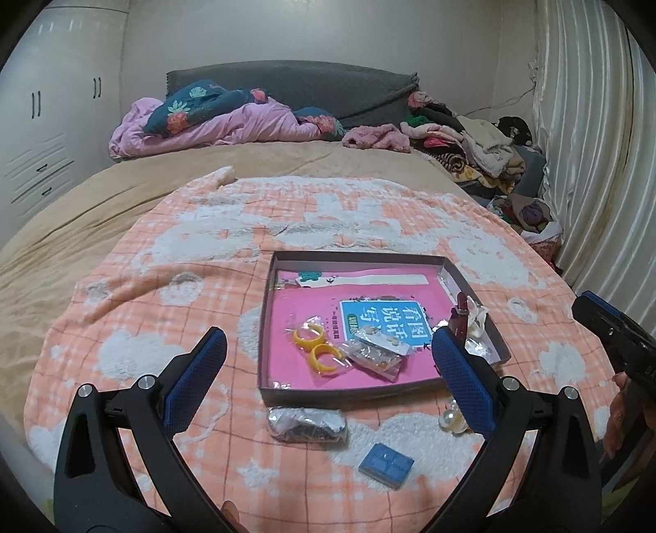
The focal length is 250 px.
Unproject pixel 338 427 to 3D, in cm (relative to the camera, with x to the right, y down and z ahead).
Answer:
(1.0, 14.8, 19.0)

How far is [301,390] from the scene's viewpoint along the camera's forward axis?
20.6 cm

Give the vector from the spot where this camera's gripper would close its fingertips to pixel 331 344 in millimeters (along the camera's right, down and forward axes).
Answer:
(6, 64, 159)

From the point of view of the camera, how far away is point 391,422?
222 mm

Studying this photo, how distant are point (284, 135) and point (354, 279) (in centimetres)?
122.7

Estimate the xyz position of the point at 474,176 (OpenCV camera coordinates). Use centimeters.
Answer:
(102.8, -59.1, 148.1)

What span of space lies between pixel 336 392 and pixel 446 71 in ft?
8.36

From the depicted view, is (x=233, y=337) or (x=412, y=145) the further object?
(x=412, y=145)

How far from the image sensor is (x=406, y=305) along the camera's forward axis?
1.184 feet

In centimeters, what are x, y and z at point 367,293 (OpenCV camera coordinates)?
(6.0, 4.9, 37.5)

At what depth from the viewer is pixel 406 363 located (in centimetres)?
28.0

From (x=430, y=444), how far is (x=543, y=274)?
0.52m

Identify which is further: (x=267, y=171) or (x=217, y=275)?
(x=267, y=171)

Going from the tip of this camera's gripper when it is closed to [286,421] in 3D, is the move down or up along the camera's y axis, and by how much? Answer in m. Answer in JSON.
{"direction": "down", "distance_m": 0.115}

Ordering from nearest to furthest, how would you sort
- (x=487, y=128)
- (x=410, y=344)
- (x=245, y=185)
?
(x=410, y=344) < (x=245, y=185) < (x=487, y=128)

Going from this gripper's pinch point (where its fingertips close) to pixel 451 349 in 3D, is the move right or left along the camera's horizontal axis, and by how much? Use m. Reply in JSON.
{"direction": "right", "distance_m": 0.051}

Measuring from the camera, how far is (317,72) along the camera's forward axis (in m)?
1.61

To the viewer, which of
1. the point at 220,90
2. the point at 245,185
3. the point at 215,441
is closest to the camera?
the point at 215,441

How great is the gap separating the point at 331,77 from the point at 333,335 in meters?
2.05

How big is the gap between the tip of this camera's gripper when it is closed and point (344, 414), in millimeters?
140

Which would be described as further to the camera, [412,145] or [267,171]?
[412,145]

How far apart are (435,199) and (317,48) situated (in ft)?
6.11

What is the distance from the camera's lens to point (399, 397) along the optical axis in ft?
0.80

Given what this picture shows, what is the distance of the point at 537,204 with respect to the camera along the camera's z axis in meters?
1.21

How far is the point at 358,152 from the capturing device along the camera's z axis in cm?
124.7

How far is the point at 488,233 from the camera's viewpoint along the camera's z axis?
612 millimetres

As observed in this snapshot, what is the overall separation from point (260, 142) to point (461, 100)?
1.84 metres
